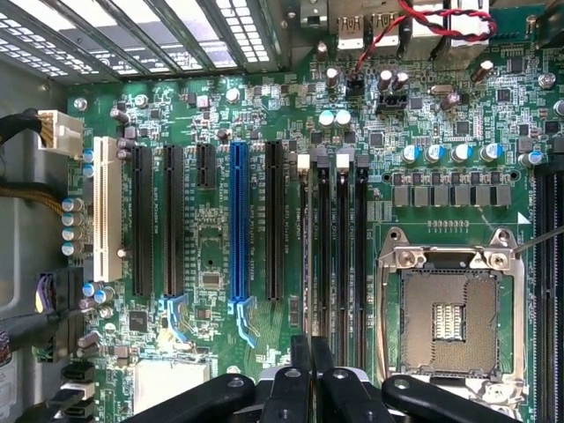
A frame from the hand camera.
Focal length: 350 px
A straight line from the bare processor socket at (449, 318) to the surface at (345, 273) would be 6.1 cm long.
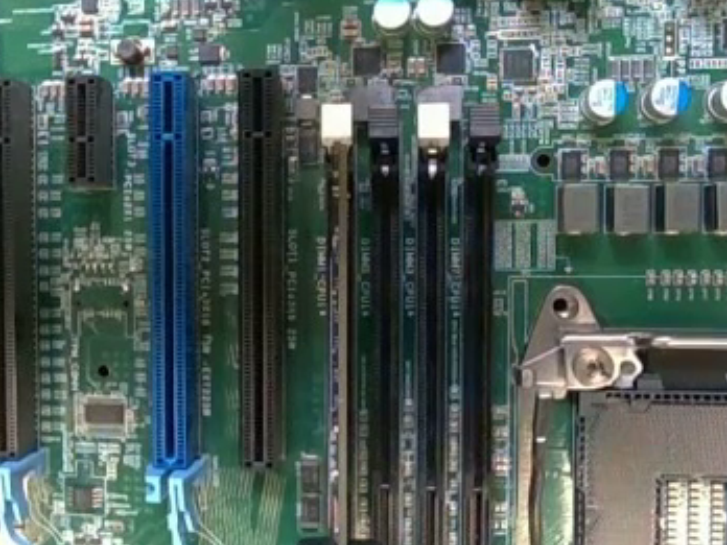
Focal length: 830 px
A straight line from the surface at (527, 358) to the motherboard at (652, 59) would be 7.1 cm long.
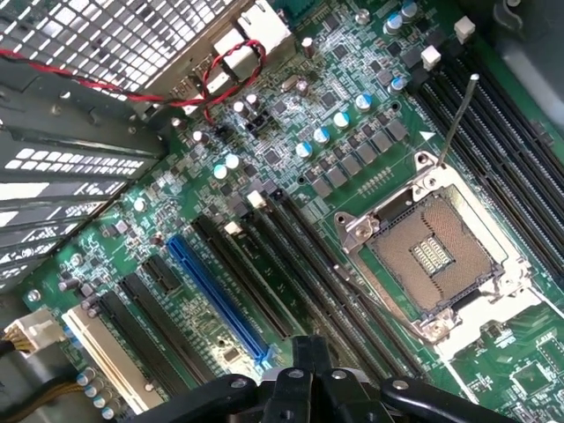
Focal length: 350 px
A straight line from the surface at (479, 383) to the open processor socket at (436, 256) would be 8.1 cm long.
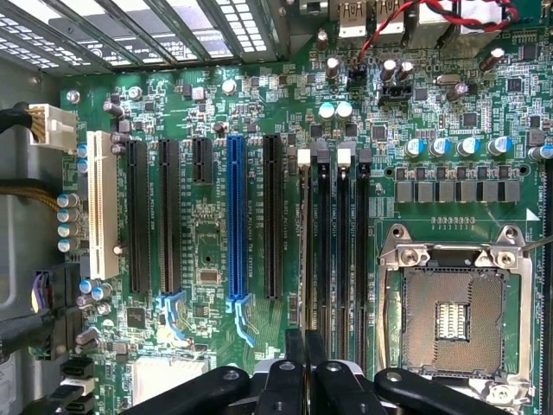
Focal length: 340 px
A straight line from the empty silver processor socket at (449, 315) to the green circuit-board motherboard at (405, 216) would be 5.8 cm long.
